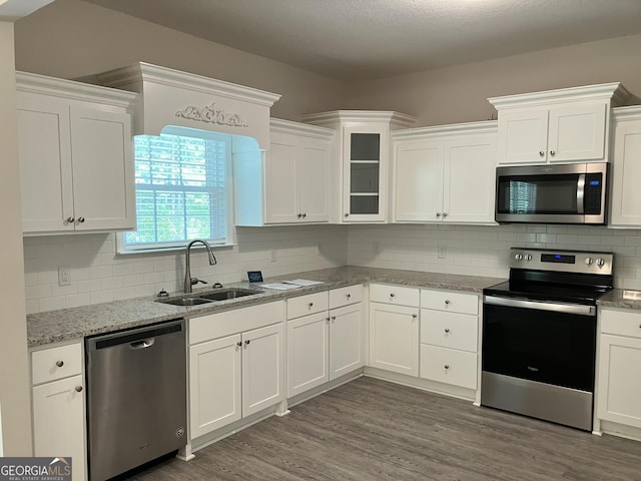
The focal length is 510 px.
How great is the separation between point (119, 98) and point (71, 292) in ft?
3.83

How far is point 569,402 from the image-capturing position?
3516 mm

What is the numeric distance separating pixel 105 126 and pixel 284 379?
82.0 inches

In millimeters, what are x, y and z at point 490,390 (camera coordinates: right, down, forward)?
(1276, 1126, 3863)

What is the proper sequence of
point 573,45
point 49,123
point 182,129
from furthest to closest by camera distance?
point 573,45, point 182,129, point 49,123

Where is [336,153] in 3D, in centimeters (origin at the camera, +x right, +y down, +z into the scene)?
(14, -76, 450)

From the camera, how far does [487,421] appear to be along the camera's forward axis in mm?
3654

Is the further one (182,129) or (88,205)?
(182,129)

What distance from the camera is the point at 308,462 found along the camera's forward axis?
307cm

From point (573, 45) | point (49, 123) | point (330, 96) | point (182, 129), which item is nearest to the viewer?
point (49, 123)

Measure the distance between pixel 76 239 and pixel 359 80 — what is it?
10.5ft

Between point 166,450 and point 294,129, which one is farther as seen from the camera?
point 294,129

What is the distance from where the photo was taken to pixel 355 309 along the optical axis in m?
4.39

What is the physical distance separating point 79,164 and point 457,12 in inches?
96.6

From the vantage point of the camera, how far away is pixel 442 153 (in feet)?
14.0

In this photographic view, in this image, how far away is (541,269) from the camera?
4.06 metres

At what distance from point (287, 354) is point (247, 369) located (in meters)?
0.41

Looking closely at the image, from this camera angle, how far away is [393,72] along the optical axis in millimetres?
4805

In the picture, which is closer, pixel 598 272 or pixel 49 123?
pixel 49 123

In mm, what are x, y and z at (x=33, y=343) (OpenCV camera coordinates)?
(-1302, 466, 2332)

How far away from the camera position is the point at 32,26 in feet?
9.48

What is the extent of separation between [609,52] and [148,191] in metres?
3.52

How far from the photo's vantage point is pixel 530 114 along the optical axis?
3.72 meters
